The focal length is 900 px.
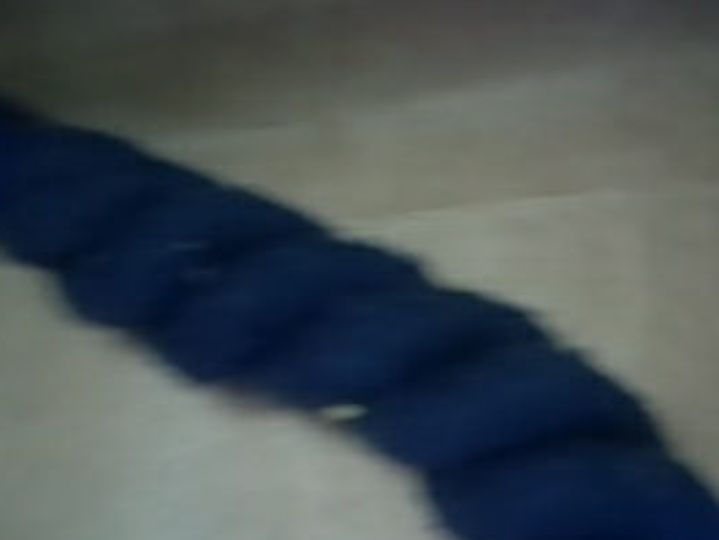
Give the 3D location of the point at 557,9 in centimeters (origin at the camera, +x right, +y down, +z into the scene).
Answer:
(1.9, -2.5, 9.0)

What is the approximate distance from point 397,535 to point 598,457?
21 mm

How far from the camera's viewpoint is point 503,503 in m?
0.069

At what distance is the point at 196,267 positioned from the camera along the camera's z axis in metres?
0.082

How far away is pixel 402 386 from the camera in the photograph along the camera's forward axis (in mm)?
75

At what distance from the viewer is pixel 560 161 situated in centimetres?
8.7

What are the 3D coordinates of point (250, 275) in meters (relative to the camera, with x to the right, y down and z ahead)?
(-0.010, 0.000, 0.080)

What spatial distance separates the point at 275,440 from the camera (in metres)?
0.084

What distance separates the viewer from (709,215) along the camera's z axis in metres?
0.083

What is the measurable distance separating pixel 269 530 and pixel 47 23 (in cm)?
5.6

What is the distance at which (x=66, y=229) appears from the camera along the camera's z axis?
0.283 feet

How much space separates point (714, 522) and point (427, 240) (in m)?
0.037

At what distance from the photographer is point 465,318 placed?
76 millimetres

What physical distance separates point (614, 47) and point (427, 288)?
0.103 ft
